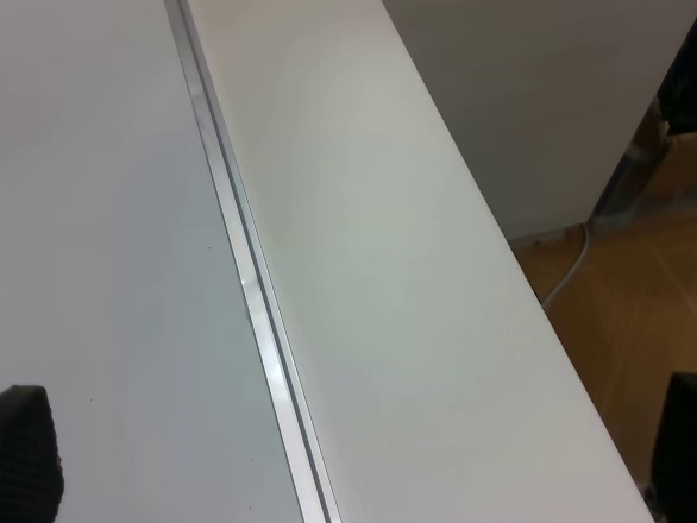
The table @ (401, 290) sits 42 centimetres from the camera.
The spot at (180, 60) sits 54 centimetres from the camera.
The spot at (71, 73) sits 52 centimetres from the camera.
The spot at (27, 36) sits 55 centimetres from the camera.
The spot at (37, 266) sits 42 centimetres from the camera.
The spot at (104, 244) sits 43 centimetres from the camera.
